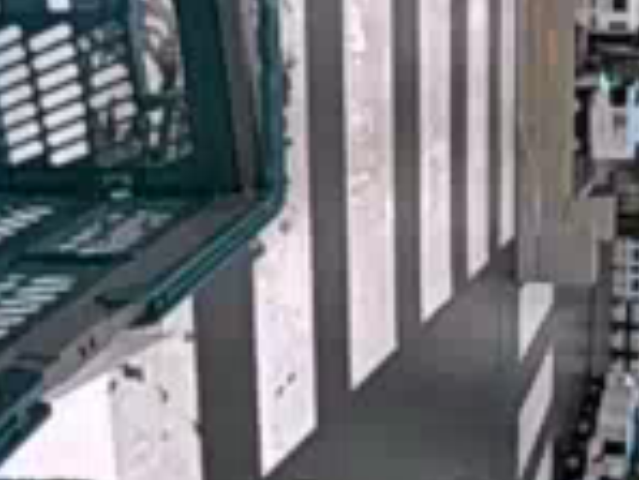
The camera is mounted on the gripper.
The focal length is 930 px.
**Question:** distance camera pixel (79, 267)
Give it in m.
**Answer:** Approx. 0.38 m.

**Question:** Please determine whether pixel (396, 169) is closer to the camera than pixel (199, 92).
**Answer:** No.

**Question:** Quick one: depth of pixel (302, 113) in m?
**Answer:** Approx. 2.79 m.

